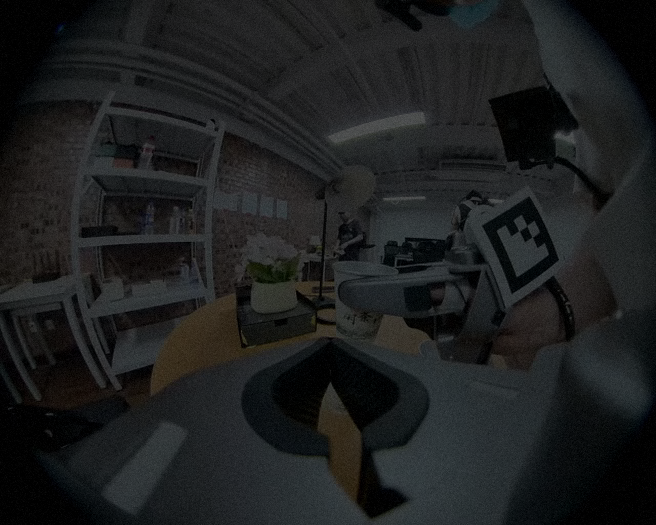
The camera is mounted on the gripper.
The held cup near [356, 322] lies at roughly sixteen centimetres from the camera.
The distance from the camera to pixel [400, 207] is four hundred ninety-two centimetres.
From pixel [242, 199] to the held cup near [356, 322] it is two hundred eight centimetres.
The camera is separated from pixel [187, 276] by one hundred centimetres.
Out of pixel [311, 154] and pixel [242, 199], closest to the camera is pixel [242, 199].
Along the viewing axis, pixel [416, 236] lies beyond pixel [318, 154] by two hundred forty-seven centimetres.
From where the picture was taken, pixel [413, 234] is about four hundred seventy-nine centimetres away.
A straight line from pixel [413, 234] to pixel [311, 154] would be four hundred fifteen centimetres long.
